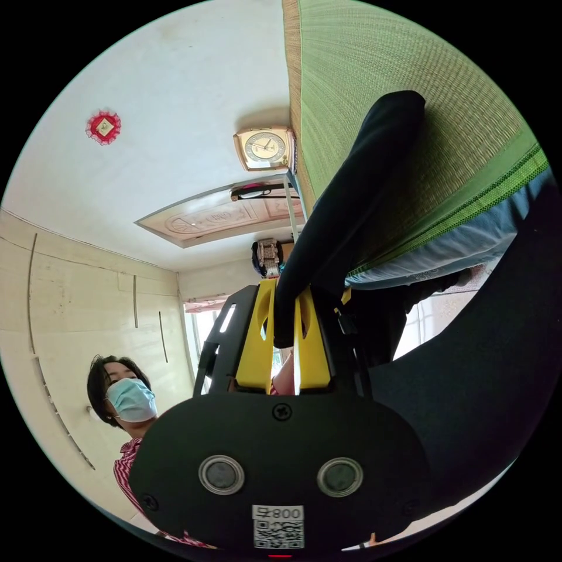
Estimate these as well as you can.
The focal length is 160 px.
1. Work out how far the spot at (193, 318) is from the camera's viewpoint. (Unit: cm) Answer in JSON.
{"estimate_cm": 463.5}
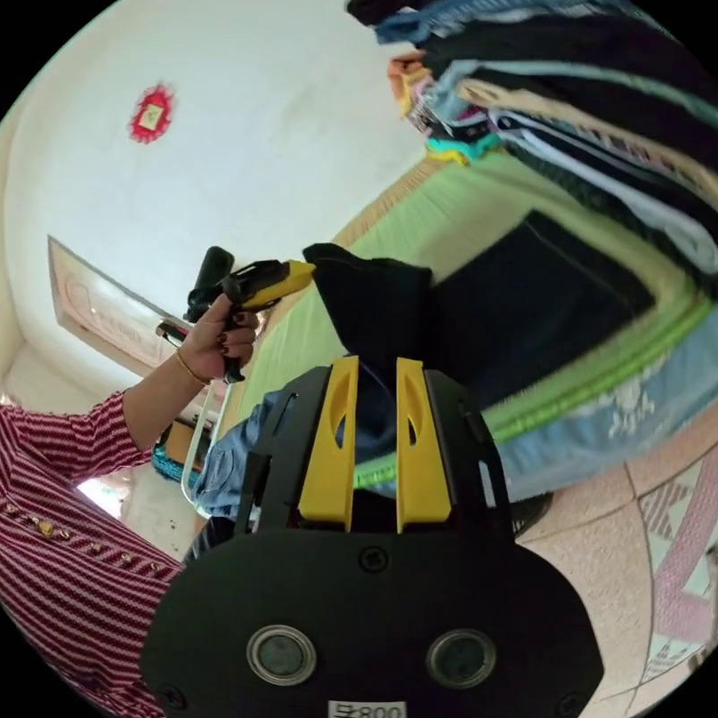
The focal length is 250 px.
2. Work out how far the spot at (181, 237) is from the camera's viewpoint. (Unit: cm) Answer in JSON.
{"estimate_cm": 126.2}
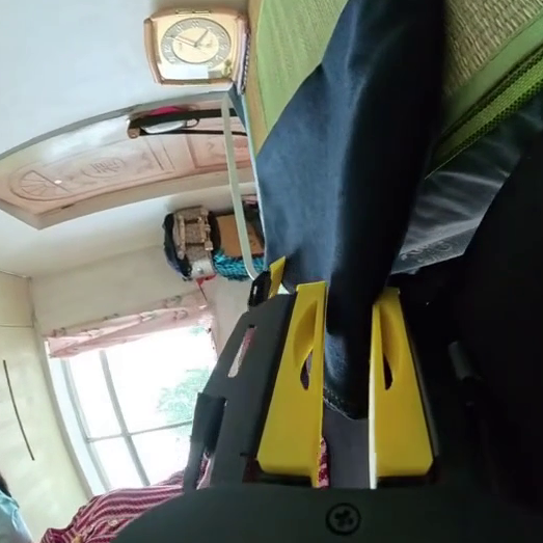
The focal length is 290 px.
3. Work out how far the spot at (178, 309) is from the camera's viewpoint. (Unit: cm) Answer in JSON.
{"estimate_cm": 395.4}
